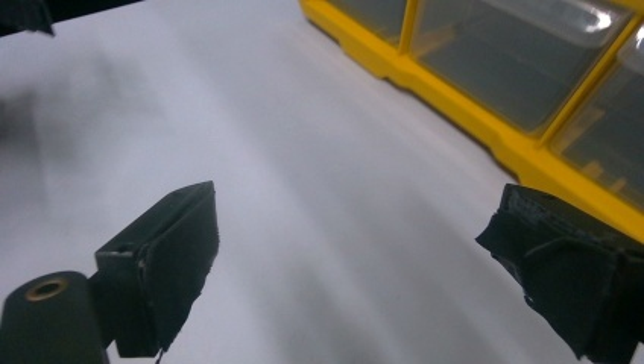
[INFO] measured depth of the spot at (356, 40): 279 mm.
[INFO] the spot at (184, 229) observed depth: 73 mm.
[INFO] estimated depth of the spot at (319, 38): 319 mm.
[INFO] viewer distance to the spot at (283, 229): 199 mm.
